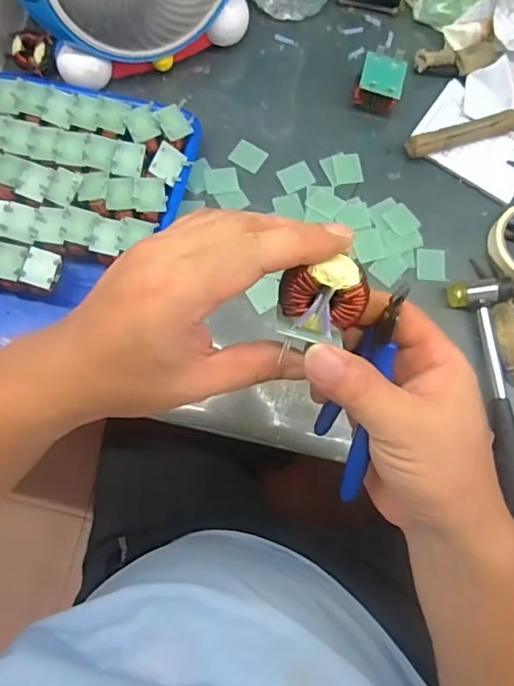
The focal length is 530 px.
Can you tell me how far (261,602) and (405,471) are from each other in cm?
18.9

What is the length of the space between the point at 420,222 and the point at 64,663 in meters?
0.52

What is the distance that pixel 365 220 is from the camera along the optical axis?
0.58 m

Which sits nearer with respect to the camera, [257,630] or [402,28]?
[257,630]

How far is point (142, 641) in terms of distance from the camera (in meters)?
0.34

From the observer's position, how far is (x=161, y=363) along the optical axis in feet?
0.81

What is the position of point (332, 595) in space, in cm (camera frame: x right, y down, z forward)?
(6.5, 21.8, 45.3)

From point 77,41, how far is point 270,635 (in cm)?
57.4

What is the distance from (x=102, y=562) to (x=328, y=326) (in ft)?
1.36

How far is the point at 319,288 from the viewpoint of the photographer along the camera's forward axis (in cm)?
25.4

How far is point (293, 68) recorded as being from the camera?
0.64 m

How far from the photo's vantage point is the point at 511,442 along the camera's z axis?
501 millimetres

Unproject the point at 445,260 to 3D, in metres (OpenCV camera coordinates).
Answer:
(0.202, -0.087, 0.576)

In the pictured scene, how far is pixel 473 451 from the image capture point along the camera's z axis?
260mm

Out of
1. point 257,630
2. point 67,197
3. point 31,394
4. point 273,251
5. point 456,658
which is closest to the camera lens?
point 273,251

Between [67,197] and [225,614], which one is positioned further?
[67,197]

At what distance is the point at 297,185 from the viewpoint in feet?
1.94

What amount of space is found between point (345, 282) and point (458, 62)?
51.2 centimetres

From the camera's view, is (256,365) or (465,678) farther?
(465,678)

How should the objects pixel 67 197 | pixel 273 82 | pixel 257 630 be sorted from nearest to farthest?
pixel 257 630 → pixel 67 197 → pixel 273 82

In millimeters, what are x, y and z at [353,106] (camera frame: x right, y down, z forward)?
(111, -270, 624)

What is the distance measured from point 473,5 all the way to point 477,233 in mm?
261

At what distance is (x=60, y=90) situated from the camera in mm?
561
